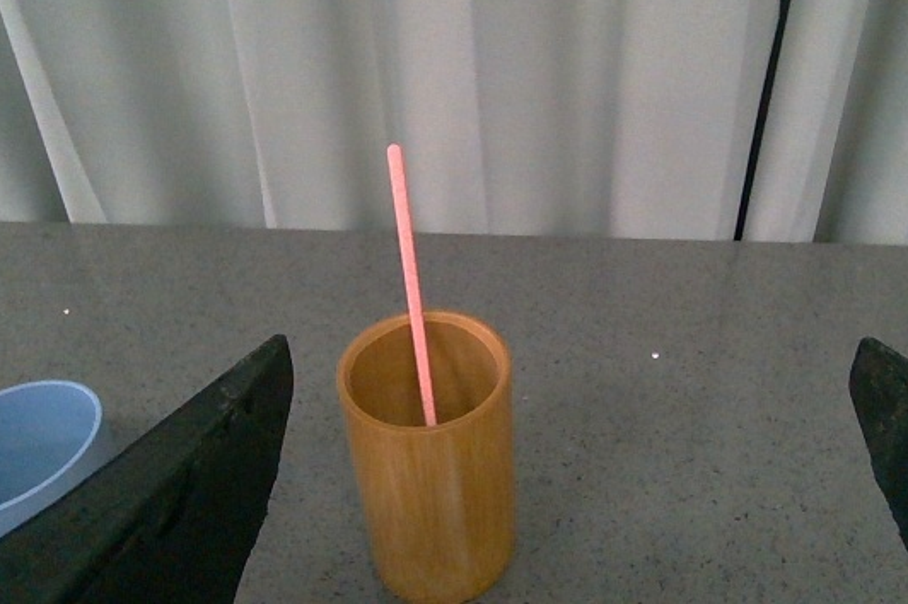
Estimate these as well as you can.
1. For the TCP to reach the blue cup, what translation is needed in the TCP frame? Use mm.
255 mm left, 216 mm down, 167 mm forward
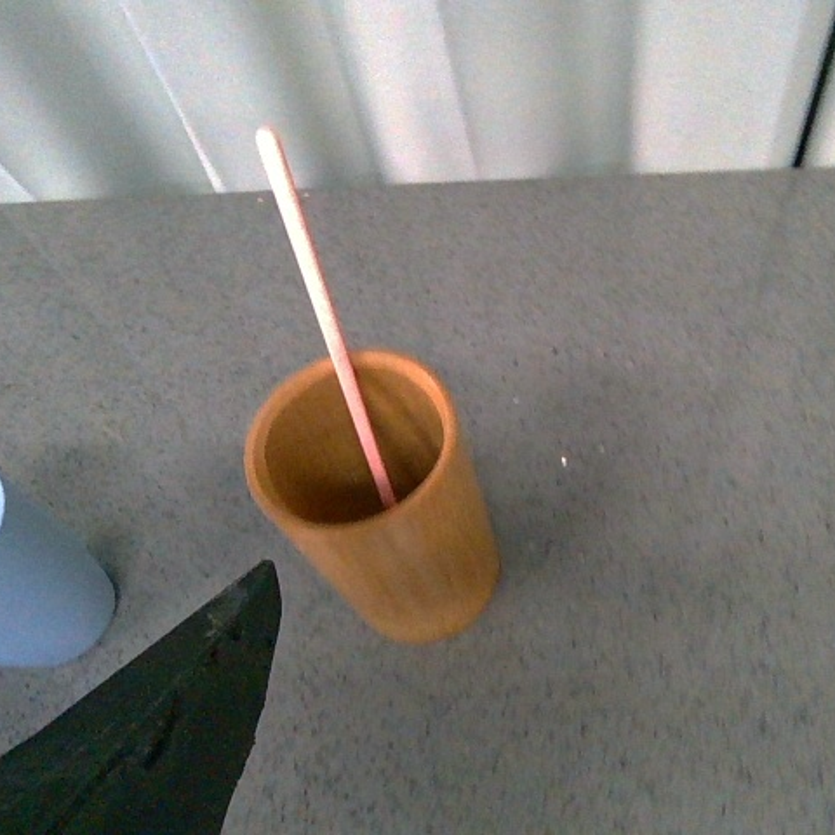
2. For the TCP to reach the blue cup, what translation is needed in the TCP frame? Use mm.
212 mm left, 141 mm down, 145 mm forward
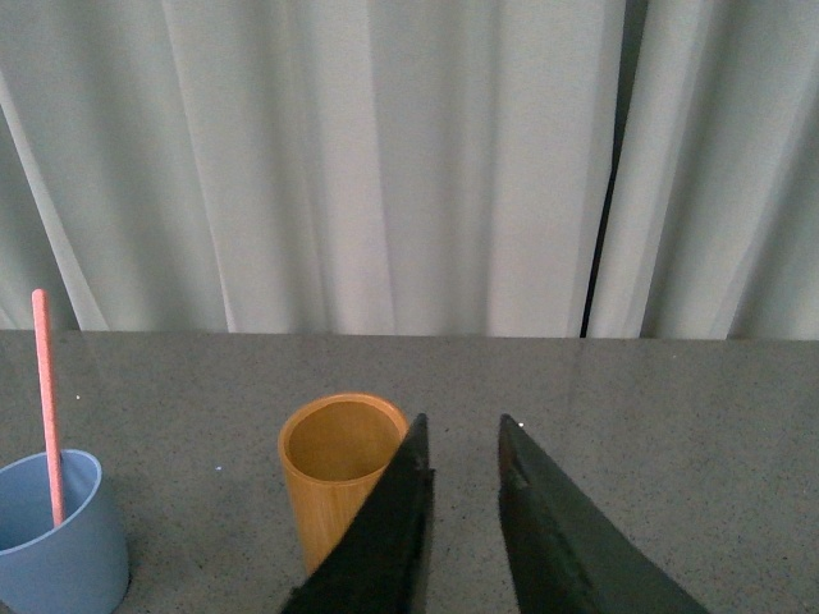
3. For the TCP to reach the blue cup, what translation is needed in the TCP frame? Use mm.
214 mm left, 216 mm down, 110 mm forward
